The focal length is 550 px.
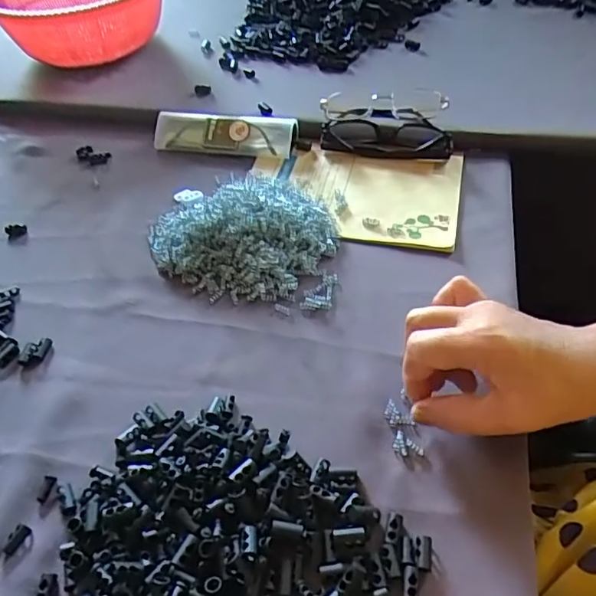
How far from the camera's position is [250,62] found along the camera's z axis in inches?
27.62

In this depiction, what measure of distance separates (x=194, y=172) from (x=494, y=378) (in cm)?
38.5

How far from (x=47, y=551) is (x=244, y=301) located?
222 millimetres

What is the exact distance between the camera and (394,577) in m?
0.31

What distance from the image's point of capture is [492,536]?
320 millimetres

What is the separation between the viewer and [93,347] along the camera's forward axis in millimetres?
437

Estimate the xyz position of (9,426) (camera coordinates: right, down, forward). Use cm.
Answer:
(-20.8, 9.2, 39.7)

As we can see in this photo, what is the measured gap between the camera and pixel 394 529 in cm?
32.3

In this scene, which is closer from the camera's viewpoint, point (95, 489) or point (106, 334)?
point (95, 489)

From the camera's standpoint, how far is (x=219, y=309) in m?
0.45

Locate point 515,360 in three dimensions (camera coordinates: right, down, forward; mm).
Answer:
(126, 36, 319)

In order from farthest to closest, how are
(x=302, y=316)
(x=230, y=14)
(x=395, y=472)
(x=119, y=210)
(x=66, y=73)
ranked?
(x=230, y=14)
(x=66, y=73)
(x=119, y=210)
(x=302, y=316)
(x=395, y=472)

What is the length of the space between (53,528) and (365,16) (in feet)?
2.23

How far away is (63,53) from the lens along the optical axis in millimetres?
688

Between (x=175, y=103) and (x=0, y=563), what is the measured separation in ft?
1.70

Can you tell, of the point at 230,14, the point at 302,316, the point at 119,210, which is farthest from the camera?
the point at 230,14

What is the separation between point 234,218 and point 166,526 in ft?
0.83

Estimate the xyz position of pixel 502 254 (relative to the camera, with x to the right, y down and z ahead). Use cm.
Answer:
(17.5, -3.7, 47.3)

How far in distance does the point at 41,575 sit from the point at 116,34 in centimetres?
60.1

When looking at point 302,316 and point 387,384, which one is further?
point 302,316

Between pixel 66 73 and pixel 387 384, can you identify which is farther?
pixel 66 73

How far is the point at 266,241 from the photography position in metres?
0.47

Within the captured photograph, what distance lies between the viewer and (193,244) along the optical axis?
1.563ft
